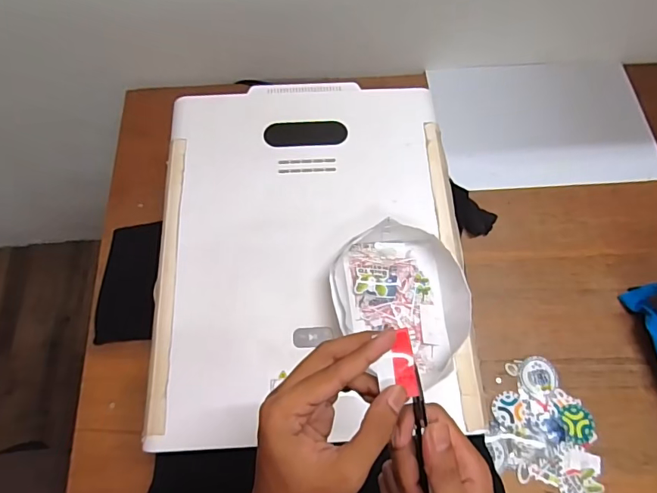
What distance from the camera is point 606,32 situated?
0.94 meters

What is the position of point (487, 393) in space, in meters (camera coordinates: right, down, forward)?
(0.243, 0.225, 0.697)

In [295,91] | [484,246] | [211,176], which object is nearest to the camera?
[211,176]

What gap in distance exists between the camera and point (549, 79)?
3.215 feet

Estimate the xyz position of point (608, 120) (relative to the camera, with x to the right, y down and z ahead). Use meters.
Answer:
(0.577, -0.260, 0.939)

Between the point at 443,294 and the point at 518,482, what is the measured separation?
313mm

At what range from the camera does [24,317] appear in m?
1.56

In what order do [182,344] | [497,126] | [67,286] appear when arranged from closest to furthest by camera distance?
[182,344] → [497,126] → [67,286]

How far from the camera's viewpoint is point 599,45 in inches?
37.46

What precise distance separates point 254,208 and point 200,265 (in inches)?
4.30

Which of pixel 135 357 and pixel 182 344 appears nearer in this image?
pixel 182 344

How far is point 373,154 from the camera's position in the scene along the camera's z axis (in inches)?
25.96

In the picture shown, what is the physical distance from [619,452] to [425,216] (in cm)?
45.0

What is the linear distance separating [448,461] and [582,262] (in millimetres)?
608

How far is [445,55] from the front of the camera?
98.2cm

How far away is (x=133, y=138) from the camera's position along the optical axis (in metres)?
0.87

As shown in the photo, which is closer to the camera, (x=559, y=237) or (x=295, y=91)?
(x=295, y=91)

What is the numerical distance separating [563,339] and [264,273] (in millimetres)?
489

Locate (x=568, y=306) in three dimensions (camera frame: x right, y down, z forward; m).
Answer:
(0.394, 0.099, 0.747)

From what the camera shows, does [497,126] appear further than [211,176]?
Yes

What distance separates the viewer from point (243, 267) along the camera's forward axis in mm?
609

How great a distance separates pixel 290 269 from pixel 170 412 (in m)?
0.22

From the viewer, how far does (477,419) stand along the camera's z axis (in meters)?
0.53
